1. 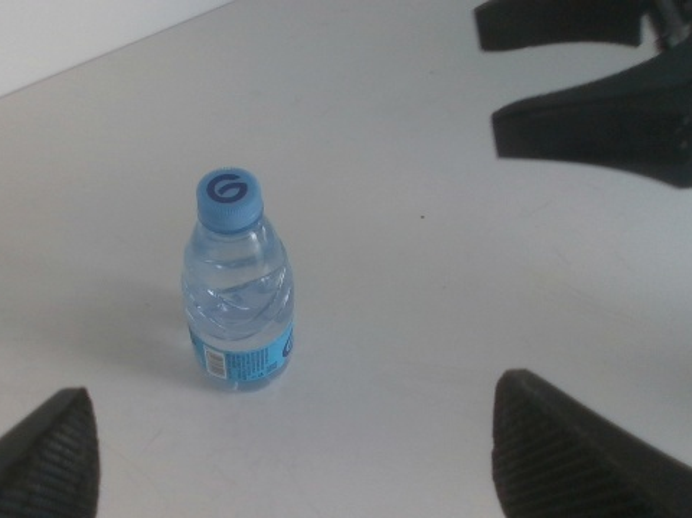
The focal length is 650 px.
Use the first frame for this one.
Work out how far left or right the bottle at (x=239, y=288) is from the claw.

Left by 26 mm.

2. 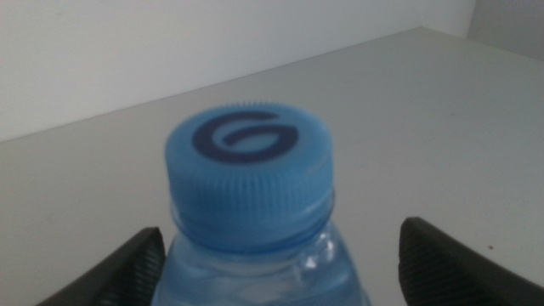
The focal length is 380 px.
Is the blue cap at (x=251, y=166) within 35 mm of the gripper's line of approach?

No.

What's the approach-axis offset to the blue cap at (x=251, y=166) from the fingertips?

207 mm.

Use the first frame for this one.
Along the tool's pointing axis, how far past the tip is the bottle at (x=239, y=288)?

209 mm.

